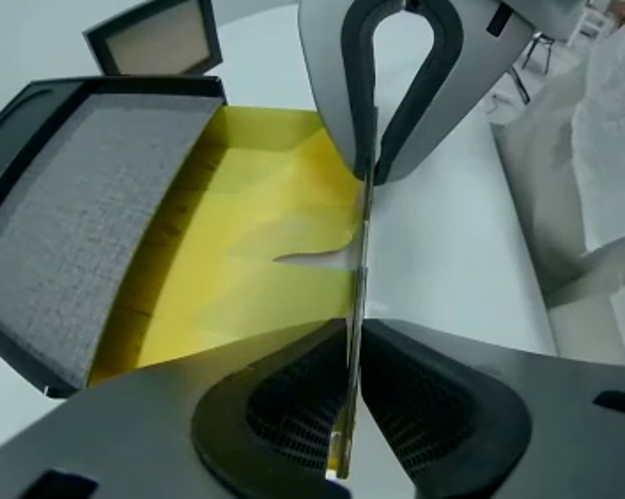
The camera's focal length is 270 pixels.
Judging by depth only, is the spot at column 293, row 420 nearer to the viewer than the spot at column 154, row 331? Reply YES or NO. YES
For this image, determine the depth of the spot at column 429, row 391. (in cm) 7.1 cm
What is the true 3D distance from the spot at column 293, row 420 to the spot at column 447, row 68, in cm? 14.4 cm
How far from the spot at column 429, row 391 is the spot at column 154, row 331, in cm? 16.3 cm
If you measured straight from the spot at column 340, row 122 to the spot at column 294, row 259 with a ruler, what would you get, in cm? 9.8 cm
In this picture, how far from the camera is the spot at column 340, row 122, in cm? 11.7 cm
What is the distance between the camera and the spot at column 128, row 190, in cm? 14.6 cm
